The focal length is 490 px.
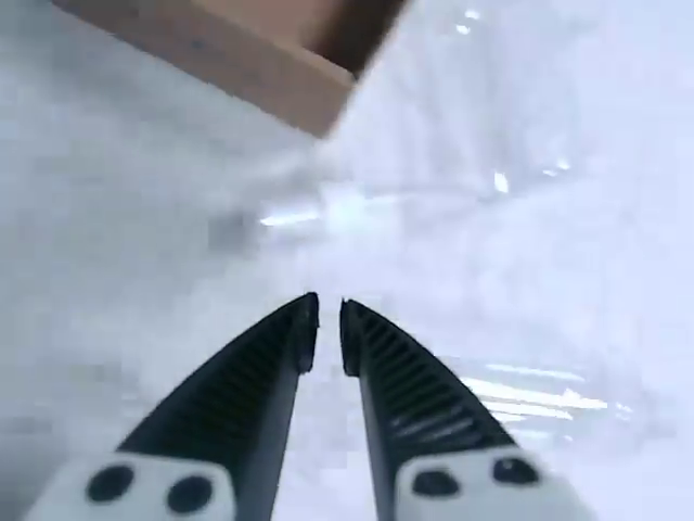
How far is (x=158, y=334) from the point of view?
186 millimetres

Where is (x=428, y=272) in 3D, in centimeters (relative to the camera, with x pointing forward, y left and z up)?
(20.6, -3.0, -0.5)

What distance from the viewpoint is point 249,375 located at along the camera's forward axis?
10.4 centimetres

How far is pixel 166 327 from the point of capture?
0.612 ft

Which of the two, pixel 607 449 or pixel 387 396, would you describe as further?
pixel 607 449

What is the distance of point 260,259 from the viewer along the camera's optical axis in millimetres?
196

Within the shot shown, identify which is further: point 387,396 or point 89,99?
point 89,99

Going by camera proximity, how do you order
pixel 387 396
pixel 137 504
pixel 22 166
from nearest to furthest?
1. pixel 137 504
2. pixel 387 396
3. pixel 22 166

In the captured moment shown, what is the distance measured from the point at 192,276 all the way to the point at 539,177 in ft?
0.513

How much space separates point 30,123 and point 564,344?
9.23 inches

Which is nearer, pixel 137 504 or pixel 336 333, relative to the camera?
pixel 137 504

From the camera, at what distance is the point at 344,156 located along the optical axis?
20.8 centimetres

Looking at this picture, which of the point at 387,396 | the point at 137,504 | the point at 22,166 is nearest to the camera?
the point at 137,504

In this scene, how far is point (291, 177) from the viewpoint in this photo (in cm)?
20.3

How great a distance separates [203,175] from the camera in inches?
7.76

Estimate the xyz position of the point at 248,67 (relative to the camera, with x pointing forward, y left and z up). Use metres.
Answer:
(0.174, 0.039, 0.068)

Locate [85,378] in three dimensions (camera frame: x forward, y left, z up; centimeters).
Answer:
(17.9, 10.0, -4.3)

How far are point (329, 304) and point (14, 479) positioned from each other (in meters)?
0.127

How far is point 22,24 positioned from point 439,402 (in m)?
0.218

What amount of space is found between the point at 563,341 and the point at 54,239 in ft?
0.685

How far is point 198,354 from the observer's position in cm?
18.7

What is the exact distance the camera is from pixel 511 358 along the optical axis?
20.7 cm

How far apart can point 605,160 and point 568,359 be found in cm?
9.5
